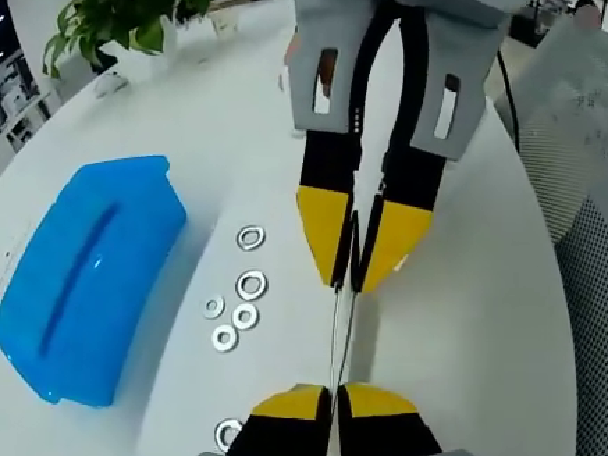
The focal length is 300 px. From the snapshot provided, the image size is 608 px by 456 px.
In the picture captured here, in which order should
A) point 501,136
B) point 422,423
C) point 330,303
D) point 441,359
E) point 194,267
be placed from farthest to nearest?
point 501,136
point 194,267
point 330,303
point 441,359
point 422,423

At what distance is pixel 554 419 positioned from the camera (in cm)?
8.5

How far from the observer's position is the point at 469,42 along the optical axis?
0.270ft

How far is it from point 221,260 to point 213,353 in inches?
2.39

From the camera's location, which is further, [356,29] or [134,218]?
[134,218]

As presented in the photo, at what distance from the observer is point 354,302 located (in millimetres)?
151

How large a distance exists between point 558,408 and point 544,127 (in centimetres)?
25.9

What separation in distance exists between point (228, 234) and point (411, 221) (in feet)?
0.416

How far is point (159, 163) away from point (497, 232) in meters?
0.230

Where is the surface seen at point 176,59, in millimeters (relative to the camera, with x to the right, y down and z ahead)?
(-321, -419, 586)

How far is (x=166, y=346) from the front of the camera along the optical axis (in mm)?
149

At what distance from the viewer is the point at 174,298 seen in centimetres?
16.9

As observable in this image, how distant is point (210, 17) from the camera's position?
532mm

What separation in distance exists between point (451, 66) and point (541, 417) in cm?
17.3

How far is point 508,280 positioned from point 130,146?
0.407 m

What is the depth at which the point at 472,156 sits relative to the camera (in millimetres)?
214

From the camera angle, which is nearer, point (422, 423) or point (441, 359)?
point (422, 423)

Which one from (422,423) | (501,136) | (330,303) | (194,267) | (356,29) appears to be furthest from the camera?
(501,136)

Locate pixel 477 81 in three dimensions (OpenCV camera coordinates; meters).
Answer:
(0.065, -0.059, 0.088)

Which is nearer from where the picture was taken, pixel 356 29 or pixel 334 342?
pixel 356 29

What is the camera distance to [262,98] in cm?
32.4

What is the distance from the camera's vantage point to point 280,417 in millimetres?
78

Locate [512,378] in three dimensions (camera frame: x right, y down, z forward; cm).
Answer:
(10.7, 7.6, 10.7)
